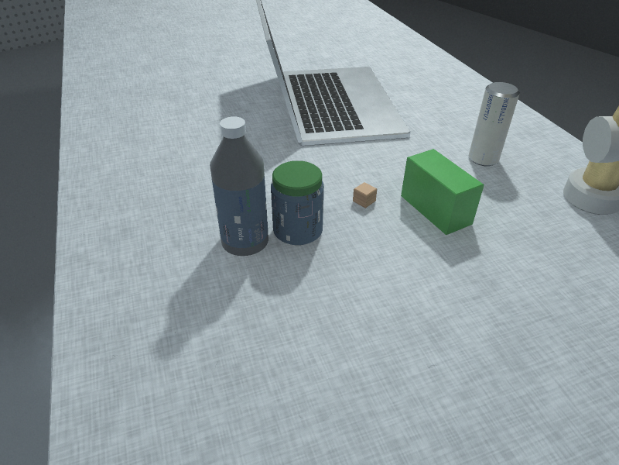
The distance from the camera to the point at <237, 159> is 594 mm.
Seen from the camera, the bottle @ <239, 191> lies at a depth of 611 mm.
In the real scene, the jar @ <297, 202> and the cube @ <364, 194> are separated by 148 mm, point to point.
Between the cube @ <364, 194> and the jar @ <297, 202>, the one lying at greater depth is the cube.
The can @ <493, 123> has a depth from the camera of 803 mm.
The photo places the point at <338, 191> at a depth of 801 mm.
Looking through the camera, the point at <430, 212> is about 734 mm away.
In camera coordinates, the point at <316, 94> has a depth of 1038 mm.
